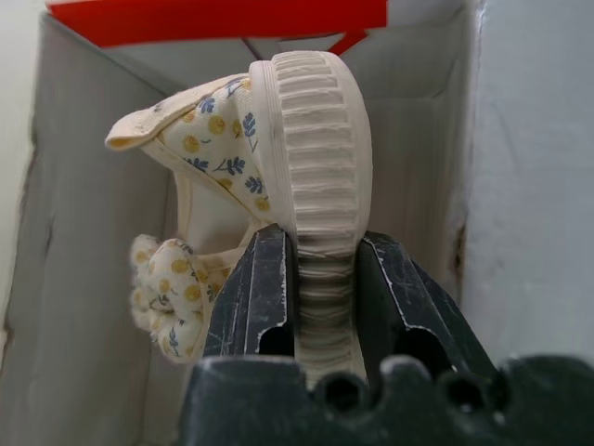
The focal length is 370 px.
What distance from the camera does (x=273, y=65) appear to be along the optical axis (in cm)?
9.2

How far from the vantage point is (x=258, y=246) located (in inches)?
3.08

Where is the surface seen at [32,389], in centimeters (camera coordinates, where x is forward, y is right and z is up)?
(16.9, -12.2, -7.8)

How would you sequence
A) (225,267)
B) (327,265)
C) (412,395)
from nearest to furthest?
(412,395) < (327,265) < (225,267)

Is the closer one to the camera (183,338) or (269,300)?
(269,300)

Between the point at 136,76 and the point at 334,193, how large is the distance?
0.160 metres

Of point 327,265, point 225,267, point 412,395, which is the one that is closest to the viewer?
point 412,395

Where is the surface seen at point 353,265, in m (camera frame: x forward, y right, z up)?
(0.083, 0.014, -0.010)

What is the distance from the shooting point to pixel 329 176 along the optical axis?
0.083m

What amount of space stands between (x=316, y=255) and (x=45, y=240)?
13.9 cm

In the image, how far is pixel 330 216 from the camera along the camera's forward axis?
0.081 meters

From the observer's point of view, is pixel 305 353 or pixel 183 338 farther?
pixel 183 338

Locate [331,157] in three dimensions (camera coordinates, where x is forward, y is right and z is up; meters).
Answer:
(0.083, 0.009, 0.015)

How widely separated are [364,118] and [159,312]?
0.336ft

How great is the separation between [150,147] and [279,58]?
5.1cm

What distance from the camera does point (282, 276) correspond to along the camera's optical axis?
0.225 feet

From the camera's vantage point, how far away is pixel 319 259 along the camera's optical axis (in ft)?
0.270

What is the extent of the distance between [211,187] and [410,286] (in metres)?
0.075

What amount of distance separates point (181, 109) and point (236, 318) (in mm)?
72

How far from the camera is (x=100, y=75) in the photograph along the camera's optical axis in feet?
0.582

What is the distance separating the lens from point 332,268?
0.272ft

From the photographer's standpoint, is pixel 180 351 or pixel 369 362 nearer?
pixel 369 362

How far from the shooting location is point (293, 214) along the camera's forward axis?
0.082 metres
